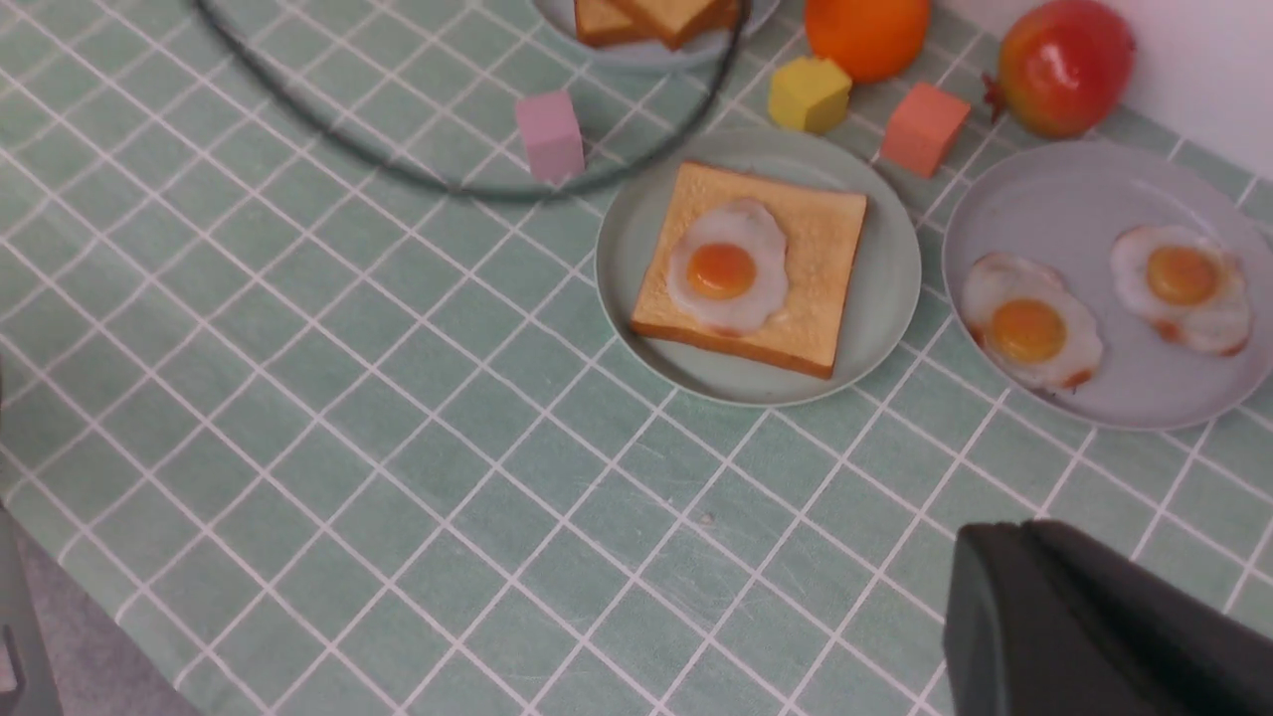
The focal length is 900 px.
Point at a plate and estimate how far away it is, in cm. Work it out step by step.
Location: (793, 157)
Edges: (635, 354), (886, 184)
Size in pixels = sqrt((886 - 635)^2 + (354 - 184)^2) = 303 px
Actual size ≈ 18.4 cm
Distance = focal length * actual size / size in pixels = 900 * 18.4 / 303 = 54.7 cm
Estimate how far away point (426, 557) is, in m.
0.470
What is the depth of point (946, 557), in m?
0.465
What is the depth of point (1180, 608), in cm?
8.8
